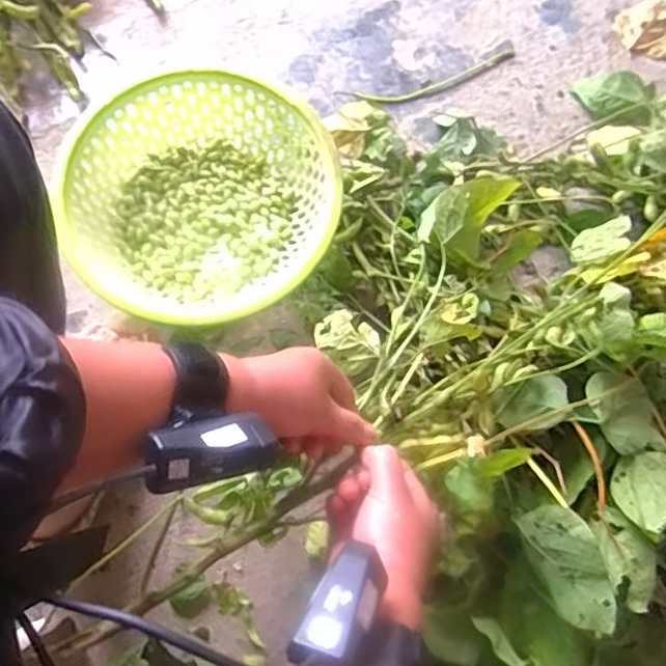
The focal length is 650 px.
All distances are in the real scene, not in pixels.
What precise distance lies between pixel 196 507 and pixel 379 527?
0.16 metres

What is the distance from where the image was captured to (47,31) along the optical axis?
0.78 meters

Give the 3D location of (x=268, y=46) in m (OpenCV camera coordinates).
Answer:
(-0.080, -0.352, 0.799)

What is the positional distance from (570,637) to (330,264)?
1.347ft

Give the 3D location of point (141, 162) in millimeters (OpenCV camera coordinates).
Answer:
(-214, -191, 726)

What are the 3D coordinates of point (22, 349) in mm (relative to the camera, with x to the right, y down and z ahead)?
(-135, 7, 283)

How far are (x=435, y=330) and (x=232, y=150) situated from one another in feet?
1.14

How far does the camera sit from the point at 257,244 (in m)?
0.71

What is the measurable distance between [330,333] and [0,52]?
1.745 feet

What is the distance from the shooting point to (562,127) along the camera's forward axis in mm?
777

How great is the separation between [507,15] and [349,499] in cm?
66.5

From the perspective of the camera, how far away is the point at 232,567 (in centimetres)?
63.5

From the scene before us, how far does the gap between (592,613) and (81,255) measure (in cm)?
54.9

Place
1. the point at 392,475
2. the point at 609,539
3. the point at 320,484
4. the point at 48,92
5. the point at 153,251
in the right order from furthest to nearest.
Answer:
the point at 48,92, the point at 153,251, the point at 609,539, the point at 320,484, the point at 392,475

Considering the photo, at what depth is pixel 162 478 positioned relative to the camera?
0.34m

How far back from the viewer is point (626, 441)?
22.61 inches

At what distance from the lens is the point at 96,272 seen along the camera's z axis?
0.64 meters

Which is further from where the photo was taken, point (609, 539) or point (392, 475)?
point (609, 539)

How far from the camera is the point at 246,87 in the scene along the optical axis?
0.68 meters

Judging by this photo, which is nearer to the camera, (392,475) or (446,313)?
(392,475)

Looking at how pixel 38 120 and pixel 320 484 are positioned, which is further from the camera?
pixel 38 120

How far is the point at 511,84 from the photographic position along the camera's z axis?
2.583 feet

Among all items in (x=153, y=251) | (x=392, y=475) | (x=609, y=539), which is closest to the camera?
(x=392, y=475)
